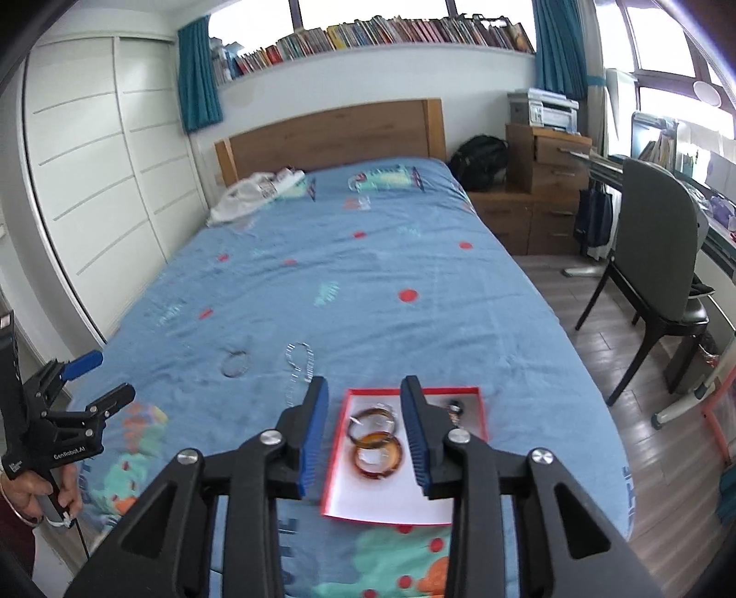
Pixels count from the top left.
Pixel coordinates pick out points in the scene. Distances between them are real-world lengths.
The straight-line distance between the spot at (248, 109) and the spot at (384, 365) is 1974 mm.
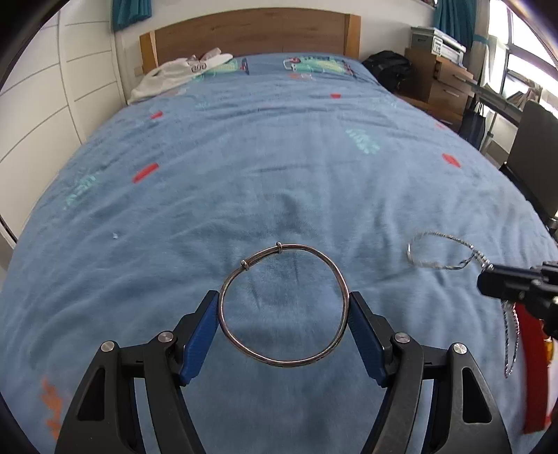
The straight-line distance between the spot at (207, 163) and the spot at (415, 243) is 265 mm.
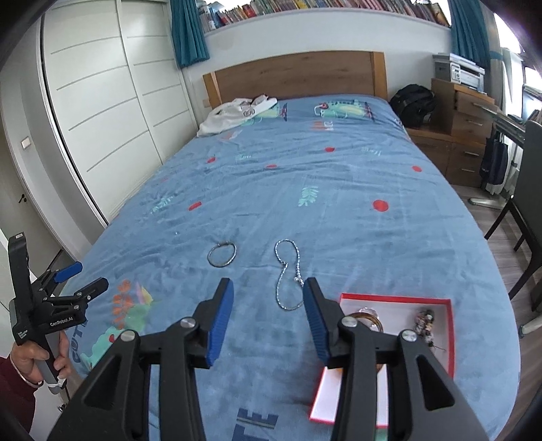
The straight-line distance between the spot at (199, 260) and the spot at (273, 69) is 1653 mm.
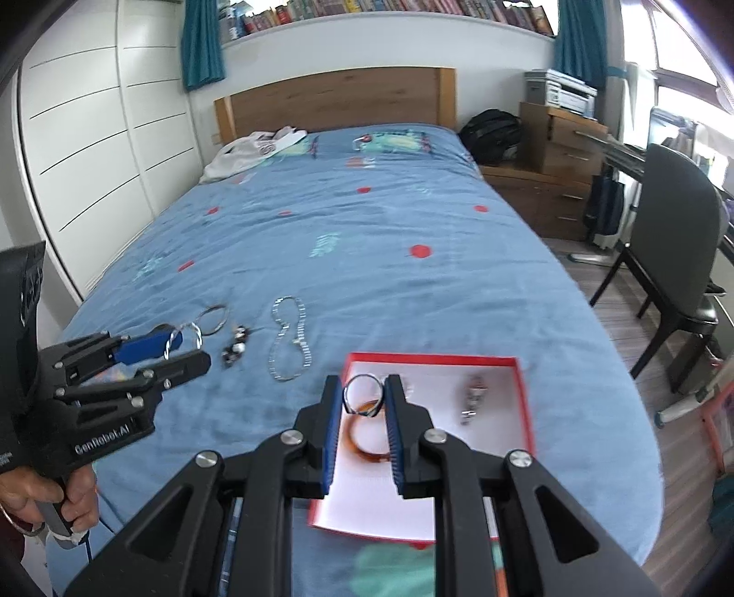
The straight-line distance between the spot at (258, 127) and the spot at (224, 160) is 434 mm.
